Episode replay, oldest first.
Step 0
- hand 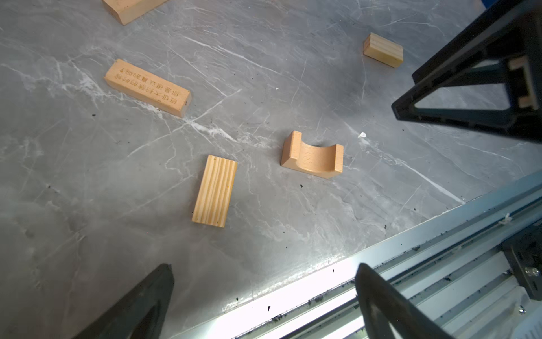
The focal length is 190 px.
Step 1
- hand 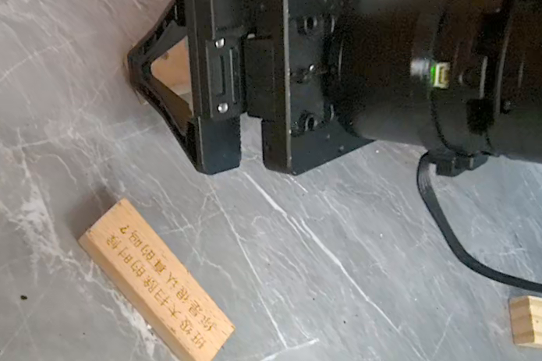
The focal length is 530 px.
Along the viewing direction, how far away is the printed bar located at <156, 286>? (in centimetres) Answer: About 22.8 centimetres from the camera.
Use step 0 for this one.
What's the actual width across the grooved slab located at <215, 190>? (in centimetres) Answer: 3.0 centimetres or so.
